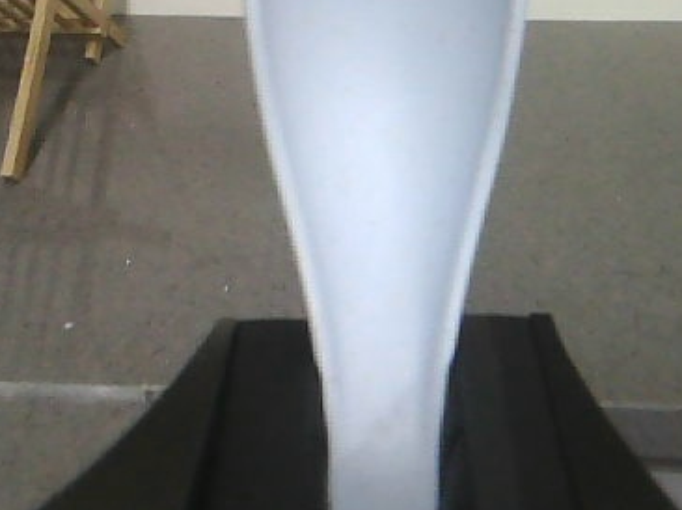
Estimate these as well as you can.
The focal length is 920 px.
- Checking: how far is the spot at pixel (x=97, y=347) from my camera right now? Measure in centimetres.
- 59 centimetres
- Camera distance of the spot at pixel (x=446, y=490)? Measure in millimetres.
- 100 millimetres
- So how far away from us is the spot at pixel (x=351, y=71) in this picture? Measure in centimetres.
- 12 centimetres
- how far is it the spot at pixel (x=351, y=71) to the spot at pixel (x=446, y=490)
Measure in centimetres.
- 5 centimetres
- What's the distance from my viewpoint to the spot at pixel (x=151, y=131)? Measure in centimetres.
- 81 centimetres
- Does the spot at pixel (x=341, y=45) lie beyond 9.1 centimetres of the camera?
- Yep
